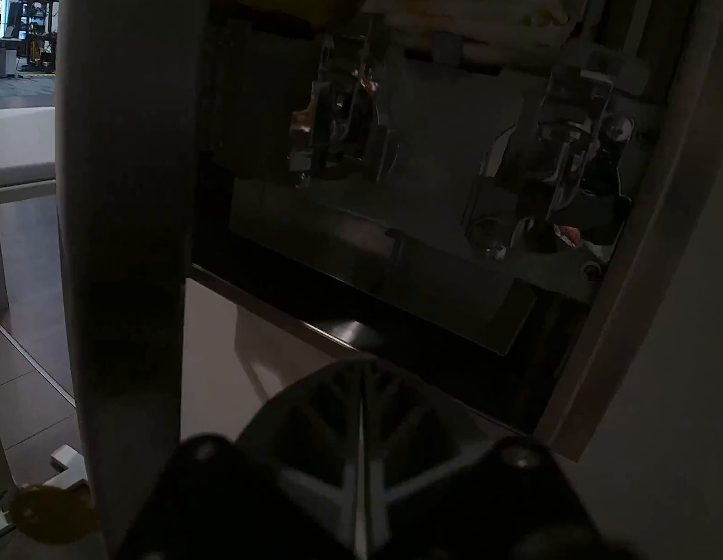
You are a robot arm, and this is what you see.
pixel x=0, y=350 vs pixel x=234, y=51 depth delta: 1.29 metres
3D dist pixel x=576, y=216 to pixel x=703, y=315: 0.10 metres
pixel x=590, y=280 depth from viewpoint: 0.21 metres
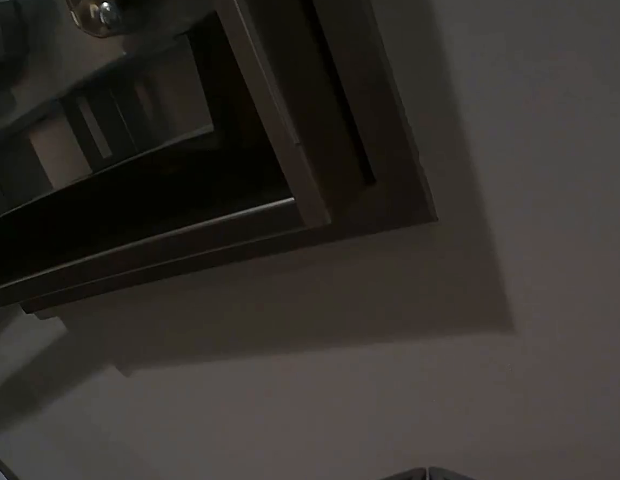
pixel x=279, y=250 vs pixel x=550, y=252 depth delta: 0.05 metres
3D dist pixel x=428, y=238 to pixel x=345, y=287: 0.06 metres
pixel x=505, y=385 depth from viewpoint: 0.28 metres
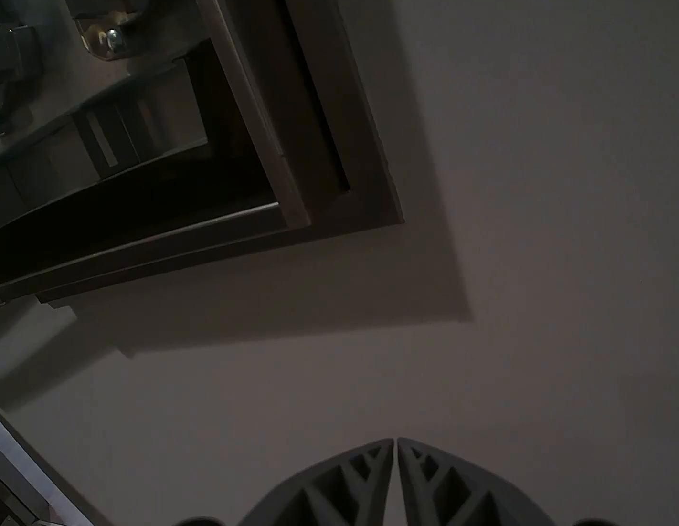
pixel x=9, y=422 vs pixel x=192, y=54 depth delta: 0.36 metres
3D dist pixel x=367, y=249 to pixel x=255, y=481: 0.30 metres
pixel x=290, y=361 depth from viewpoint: 0.35 metres
